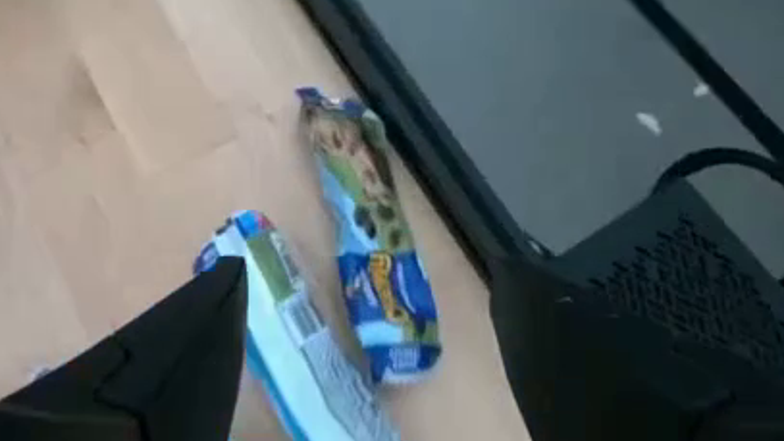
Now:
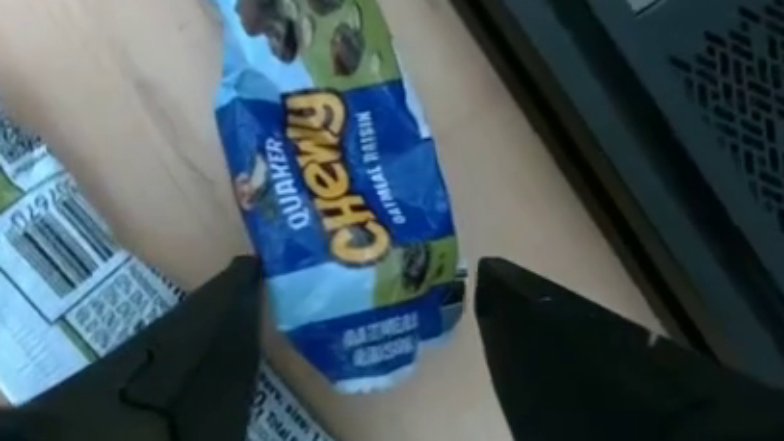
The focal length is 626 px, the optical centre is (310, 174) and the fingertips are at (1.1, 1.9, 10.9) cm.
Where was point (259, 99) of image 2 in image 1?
[357, 253]
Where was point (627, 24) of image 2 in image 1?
[544, 253]
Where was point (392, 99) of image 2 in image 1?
[411, 259]
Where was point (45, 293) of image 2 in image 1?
[298, 336]
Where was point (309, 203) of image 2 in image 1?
[376, 297]
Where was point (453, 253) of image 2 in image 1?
[435, 329]
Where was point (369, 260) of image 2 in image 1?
[400, 323]
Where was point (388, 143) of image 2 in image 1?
[409, 277]
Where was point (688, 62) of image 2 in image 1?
[602, 281]
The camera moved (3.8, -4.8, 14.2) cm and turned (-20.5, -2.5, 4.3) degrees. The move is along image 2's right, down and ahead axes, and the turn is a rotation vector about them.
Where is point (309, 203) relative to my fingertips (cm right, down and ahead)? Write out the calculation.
In image 1: (376, 297)
Lens distortion: small
With the camera's turn undone = (376, 297) rotated by (20.5, 2.5, -4.3) degrees = (404, 64)
Disparity in y = 64 − 203 = -139 px
Pixels from centre = 64 − 174 = -110 px
Depth = (focal length × move down − pixels from centre × move ahead) / disparity = (626 × (-4.8) − (-110) × 14.2) / (-139) = (-3004.8 − (-1562)) / (-139) = -1442.8 / (-139) = 10.4 cm
Right of the camera = (x − centre x) × depth / focal length = (309 − 310) × 10.4 / 626 = 0.0 cm
Down from the camera = (y − centre y) × depth / focal length = (203 − 174) × 10.4 / 626 = 0.5 cm
From the fingertips = (right, down, depth) − fingertips = (0.0, 0.5, 10.4) − (1.1, 1.9, 10.9) = (-1.1, -1.4, -0.5) cm
Between the fingers? maybe
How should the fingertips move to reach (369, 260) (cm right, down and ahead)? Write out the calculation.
In image 1: (400, 323)
Lens distortion: small
With the camera's turn undone = (400, 323) rotated by (20.5, 2.5, -4.3) degrees = (429, 88)
Disparity in y = 88 − 260 = -172 px
Pixels from centre = 88 − 174 = -86 px
Depth = (focal length × move down − pixels from centre × move ahead) / disparity = (626 × (-4.8) − (-86) × 14.2) / (-172) = (-3004.8 − (-1221.2)) / (-172) = -1783.6 / (-172) = 10.4 cm
Right of the camera = (x − centre x) × depth / focal length = (369 − 310) × 10.4 / 626 = 1.0 cm
Down from the camera = (y − centre y) × depth / focal length = (260 − 174) × 10.4 / 626 = 1.4 cm
From the fingertips = (right, down, depth) − fingertips = (1.0, 1.4, 10.4) − (1.1, 1.9, 10.9) = (-0.1, -0.5, -0.5) cm
Between the fingers? yes
